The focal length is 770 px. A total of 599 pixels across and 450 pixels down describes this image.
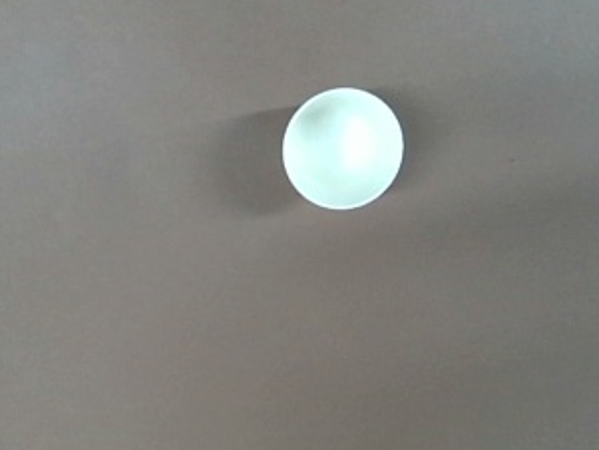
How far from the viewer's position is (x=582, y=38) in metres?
0.587

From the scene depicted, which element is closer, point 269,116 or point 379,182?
point 379,182

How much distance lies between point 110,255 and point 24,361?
0.363 ft

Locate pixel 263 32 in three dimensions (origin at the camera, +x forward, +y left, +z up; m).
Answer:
(0.564, 0.027, 0.141)

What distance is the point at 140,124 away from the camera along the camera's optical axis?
1.858 ft

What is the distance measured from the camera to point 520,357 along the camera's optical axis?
0.625 metres

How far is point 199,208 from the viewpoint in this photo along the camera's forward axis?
1.908ft

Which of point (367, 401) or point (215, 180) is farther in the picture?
point (367, 401)

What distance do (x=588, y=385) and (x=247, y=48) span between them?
1.215 ft

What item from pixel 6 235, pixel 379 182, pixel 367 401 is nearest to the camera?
pixel 379 182

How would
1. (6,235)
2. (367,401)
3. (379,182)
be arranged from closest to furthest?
1. (379,182)
2. (6,235)
3. (367,401)

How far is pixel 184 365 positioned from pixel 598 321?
0.321m

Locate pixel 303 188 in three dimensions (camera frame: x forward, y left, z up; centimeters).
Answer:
(51.0, -0.1, 2.4)

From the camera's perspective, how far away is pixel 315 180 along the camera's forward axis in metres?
0.521

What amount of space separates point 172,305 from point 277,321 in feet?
0.271

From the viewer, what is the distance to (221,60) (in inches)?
22.21

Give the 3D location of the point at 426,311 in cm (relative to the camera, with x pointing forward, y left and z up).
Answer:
(61.2, -9.5, -6.6)

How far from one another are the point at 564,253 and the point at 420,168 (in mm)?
128

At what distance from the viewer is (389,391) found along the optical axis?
620mm

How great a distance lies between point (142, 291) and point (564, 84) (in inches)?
13.78

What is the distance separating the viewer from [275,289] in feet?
1.961

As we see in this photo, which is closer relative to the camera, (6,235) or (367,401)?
(6,235)

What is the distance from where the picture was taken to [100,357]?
1.948ft
